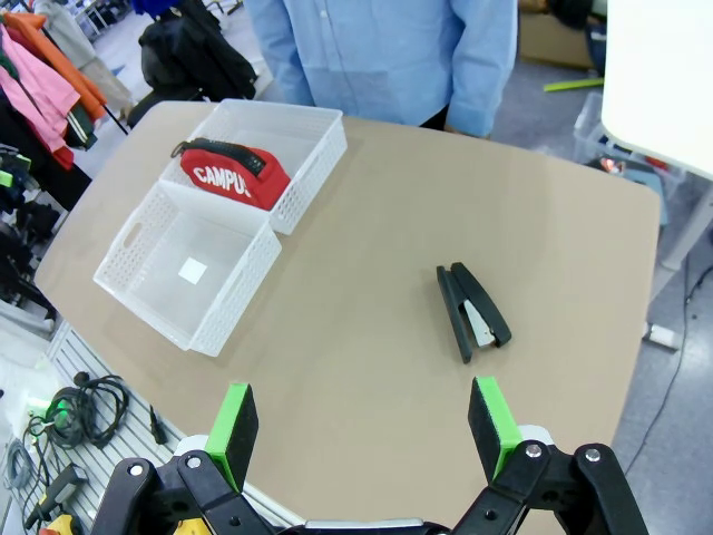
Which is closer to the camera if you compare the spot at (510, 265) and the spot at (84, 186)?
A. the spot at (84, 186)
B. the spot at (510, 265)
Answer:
B. the spot at (510, 265)
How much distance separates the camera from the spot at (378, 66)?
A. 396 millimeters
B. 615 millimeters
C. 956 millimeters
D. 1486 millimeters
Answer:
B. 615 millimeters
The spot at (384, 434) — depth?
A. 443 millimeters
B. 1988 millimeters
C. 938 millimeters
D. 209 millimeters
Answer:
A. 443 millimeters
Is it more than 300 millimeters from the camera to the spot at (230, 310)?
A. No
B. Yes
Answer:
B. Yes
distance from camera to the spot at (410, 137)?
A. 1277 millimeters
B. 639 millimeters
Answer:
B. 639 millimeters
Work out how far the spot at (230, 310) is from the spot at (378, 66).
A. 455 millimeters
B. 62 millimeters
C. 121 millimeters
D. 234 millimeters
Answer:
A. 455 millimeters
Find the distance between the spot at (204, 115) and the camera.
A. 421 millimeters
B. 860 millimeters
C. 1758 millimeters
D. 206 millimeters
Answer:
B. 860 millimeters
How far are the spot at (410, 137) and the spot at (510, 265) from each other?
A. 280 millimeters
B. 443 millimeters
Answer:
A. 280 millimeters
